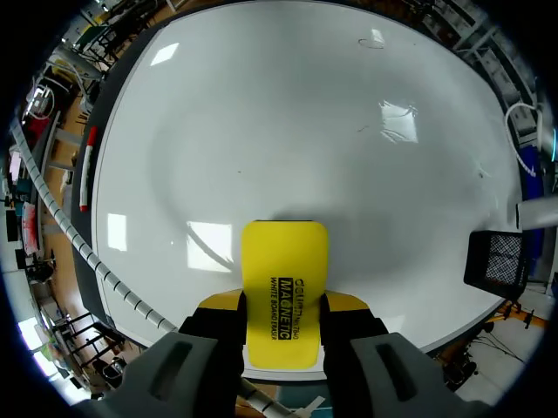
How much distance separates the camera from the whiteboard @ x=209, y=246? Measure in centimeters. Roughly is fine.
15 cm
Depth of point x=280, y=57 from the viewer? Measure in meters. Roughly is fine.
0.15 m
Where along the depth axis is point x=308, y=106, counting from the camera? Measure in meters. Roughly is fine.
0.15 m
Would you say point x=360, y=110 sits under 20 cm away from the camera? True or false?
True
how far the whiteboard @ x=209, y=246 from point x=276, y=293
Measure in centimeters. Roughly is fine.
9 cm
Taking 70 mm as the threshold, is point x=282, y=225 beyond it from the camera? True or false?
True
